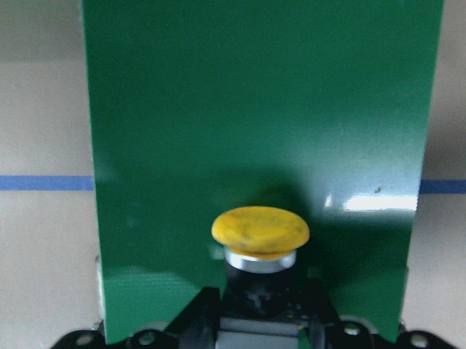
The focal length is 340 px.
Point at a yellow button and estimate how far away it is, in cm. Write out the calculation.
Position in the image: (263, 232)
Edges: (212, 228), (309, 235)
Size in the image = sqrt((309 - 212)**2 + (235 - 228)**2) = 97 px
Actual size ~ 4.0 cm
Distance from the camera = focal length * actual size / size in the image = 340 * 4.0 / 97 = 14.0 cm
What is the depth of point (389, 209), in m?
0.157
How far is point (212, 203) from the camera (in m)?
0.153
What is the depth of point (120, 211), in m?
0.151
